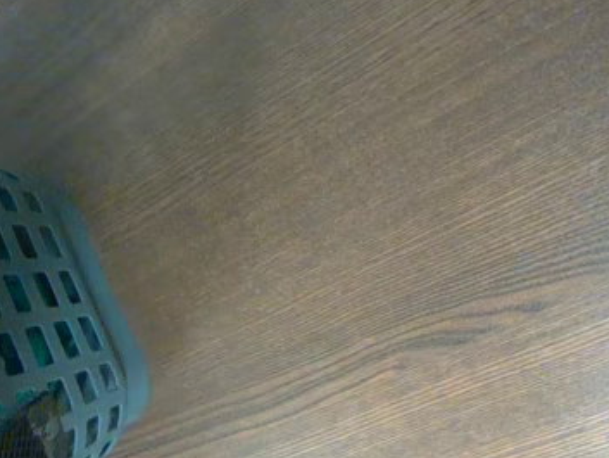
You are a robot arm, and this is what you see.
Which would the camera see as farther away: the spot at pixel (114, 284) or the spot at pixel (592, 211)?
the spot at pixel (114, 284)

